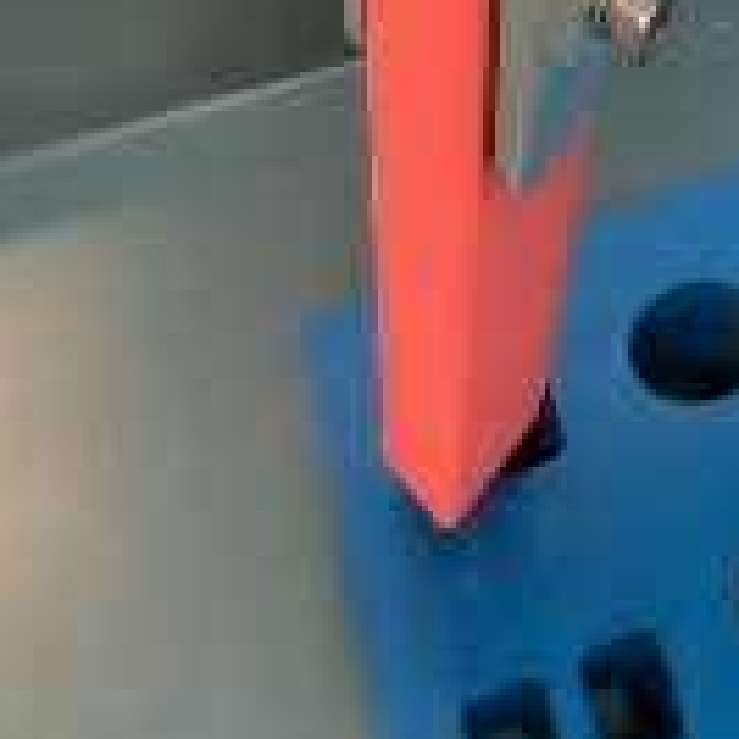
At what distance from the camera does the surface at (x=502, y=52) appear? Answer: about 0.122 metres
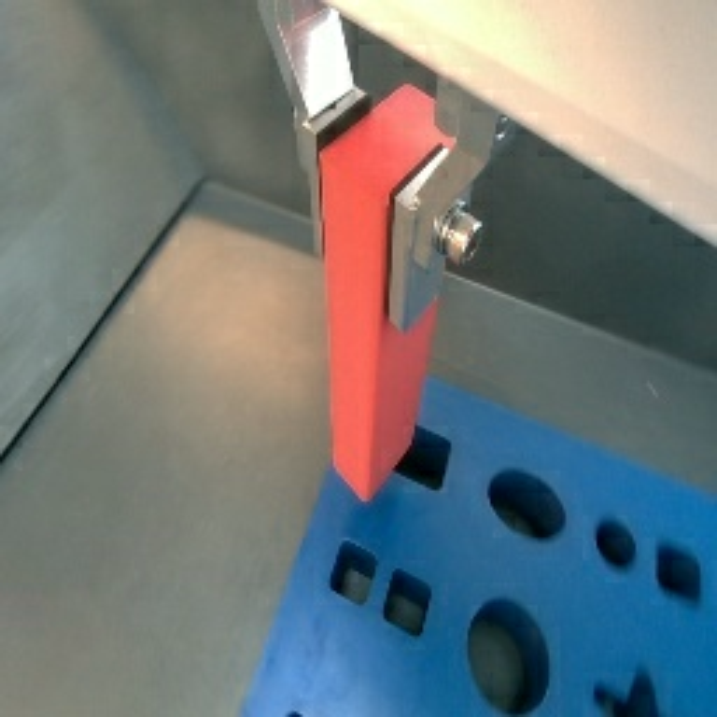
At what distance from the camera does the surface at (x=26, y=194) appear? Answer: about 0.359 metres
